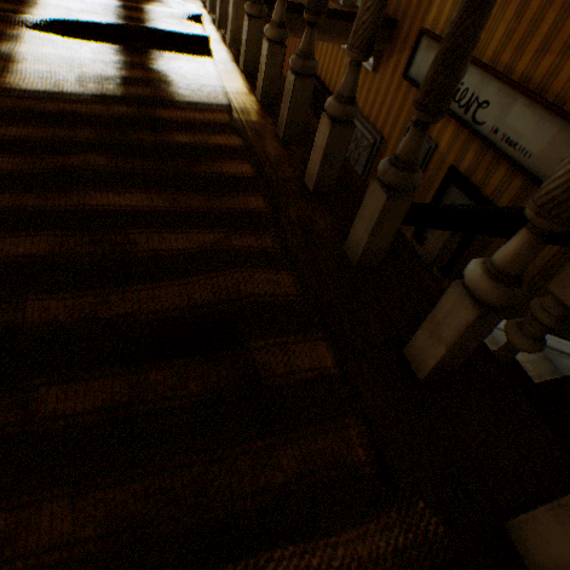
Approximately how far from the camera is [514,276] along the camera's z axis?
63 cm

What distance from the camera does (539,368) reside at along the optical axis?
8.27 feet

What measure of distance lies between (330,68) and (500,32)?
2.64 meters

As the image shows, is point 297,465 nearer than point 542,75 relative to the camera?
Yes

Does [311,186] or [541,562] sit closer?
[541,562]

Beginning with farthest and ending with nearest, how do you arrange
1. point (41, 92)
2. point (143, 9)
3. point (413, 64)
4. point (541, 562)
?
1. point (413, 64)
2. point (143, 9)
3. point (41, 92)
4. point (541, 562)

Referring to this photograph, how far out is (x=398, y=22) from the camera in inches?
143

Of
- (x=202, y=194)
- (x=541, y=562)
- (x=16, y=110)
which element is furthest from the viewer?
(x=16, y=110)

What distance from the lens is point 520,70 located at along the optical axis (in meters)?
2.55

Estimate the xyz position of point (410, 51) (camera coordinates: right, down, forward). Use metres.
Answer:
(1.16, -2.17, 3.51)

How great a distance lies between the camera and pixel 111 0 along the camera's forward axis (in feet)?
7.04

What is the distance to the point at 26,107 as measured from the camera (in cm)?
121

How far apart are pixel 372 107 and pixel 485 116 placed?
1.61 m

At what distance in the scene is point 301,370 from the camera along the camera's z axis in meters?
0.74

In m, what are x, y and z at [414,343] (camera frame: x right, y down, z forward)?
(0.27, 0.12, 0.83)

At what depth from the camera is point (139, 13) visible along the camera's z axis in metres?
2.08

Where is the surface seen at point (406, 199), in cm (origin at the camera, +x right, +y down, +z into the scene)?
(28, -20, 89)

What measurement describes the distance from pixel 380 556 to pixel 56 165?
1.13 metres

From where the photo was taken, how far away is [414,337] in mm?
826

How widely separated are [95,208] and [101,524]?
26.7 inches

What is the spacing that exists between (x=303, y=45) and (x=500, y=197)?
2165 millimetres

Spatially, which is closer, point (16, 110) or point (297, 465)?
point (297, 465)

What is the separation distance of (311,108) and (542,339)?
23.8ft
